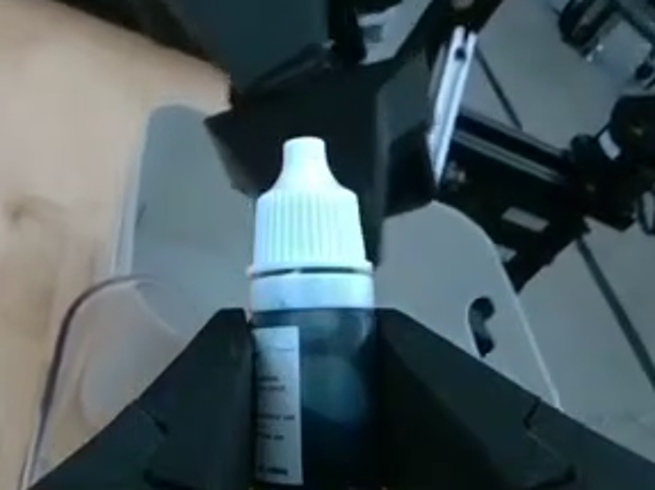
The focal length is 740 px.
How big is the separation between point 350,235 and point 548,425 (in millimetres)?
41

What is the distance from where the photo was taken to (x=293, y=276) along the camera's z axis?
101mm

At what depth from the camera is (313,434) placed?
0.09m

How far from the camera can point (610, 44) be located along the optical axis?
4.49 m

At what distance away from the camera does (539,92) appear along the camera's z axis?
356.0 cm

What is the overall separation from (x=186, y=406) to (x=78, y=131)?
374 mm

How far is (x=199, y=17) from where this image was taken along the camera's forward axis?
130 mm

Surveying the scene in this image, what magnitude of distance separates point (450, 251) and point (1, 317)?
0.23 metres

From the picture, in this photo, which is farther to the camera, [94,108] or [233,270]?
[94,108]

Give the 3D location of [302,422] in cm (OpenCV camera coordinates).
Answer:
(-0.3, 2.2, 9.5)

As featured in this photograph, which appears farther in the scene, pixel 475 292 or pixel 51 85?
pixel 51 85

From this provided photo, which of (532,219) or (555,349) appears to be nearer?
(532,219)

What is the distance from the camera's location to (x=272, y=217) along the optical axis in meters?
0.10

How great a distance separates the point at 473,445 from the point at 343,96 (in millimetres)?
117

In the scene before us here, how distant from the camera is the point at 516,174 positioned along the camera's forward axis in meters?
0.66

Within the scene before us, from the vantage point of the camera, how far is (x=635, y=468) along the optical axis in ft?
0.22

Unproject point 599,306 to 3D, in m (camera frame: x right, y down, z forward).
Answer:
(0.817, 0.184, 2.379)

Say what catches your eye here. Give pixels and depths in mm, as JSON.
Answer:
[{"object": "white cap", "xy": [309, 222], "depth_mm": 103}]
